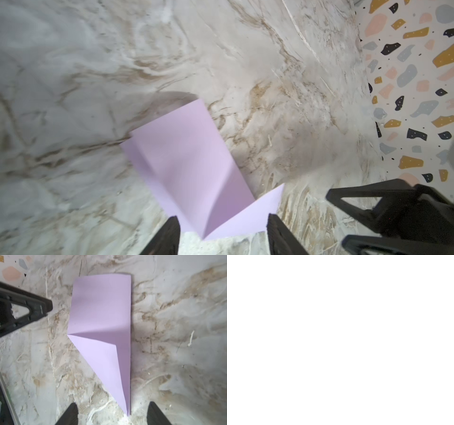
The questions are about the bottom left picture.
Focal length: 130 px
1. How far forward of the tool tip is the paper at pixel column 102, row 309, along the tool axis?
0.148 metres forward.
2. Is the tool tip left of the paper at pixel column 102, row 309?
no
